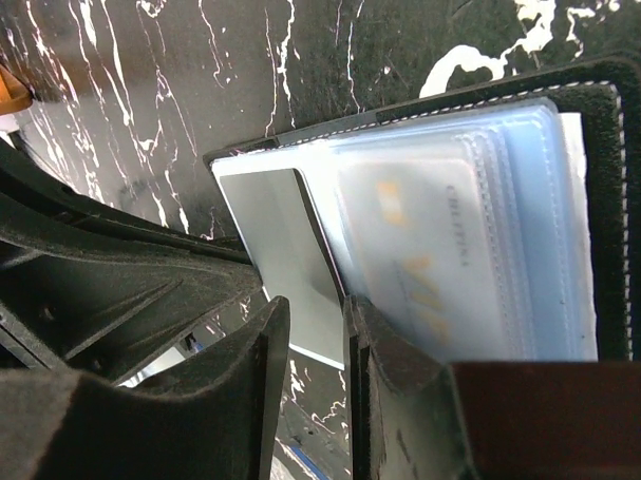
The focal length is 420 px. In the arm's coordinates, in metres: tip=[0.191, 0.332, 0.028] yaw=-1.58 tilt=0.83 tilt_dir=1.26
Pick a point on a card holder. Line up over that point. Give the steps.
Card holder: at (608, 89)
Spot straight below the gripper: (329, 295)
Error right in the image ≈ 0.062 m
Error up in the image ≈ 0.086 m
Image right, in the arm's axes = (cos(yaw), sin(yaw)) = (cos(-1.58), sin(-1.58)) = (-0.009, -1.000)
Image up, in the arm's axes = (-sin(yaw), cos(yaw)) = (1.000, -0.009)
Move = error right × image right + error up × image up = 0.062 × (-0.009, -1.000) + 0.086 × (1.000, -0.009) = (0.085, -0.063) m
New position = tip + move = (0.191, 0.332) + (0.085, -0.063) = (0.276, 0.269) m
Length of the move = √(0.085² + (-0.063)²) = 0.106 m
Lined up before the move (within 0.02 m)? 0.106 ≥ 0.02, so no
